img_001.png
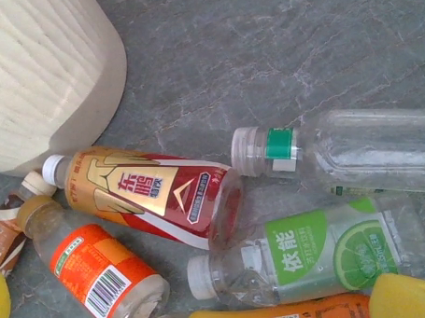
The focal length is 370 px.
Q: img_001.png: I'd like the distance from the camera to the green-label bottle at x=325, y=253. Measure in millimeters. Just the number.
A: 239
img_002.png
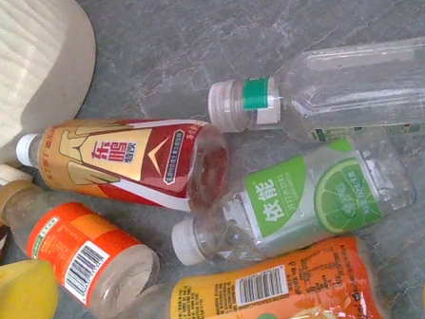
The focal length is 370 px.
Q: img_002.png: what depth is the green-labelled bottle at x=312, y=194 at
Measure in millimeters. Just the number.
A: 225
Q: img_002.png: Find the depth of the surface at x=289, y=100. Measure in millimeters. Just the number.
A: 248
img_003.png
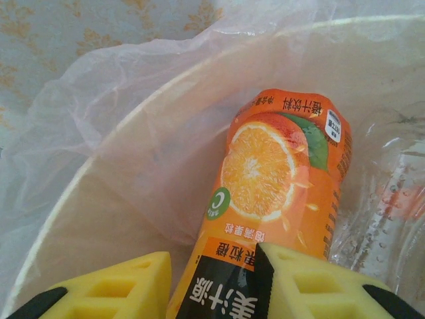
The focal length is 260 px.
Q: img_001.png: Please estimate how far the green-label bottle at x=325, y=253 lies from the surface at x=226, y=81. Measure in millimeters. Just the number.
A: 194
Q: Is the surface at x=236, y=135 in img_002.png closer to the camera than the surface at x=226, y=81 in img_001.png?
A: Yes
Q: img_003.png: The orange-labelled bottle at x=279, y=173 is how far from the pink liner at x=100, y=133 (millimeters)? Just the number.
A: 72
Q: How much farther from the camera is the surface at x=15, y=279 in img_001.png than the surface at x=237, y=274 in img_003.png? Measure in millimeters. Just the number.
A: 264
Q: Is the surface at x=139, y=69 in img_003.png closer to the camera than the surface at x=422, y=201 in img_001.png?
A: Yes
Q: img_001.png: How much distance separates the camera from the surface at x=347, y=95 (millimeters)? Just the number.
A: 326
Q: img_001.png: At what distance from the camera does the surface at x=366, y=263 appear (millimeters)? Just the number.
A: 232
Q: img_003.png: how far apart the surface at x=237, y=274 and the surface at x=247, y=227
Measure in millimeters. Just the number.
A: 17
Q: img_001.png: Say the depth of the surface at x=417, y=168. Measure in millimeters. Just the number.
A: 240
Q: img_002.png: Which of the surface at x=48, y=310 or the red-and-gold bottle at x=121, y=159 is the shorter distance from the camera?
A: surface at x=48, y=310
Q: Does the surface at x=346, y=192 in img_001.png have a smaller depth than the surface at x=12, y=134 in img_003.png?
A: Yes
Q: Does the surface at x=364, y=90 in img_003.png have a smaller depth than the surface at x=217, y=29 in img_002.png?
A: Yes
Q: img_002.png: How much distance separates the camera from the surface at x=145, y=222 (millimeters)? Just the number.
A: 326
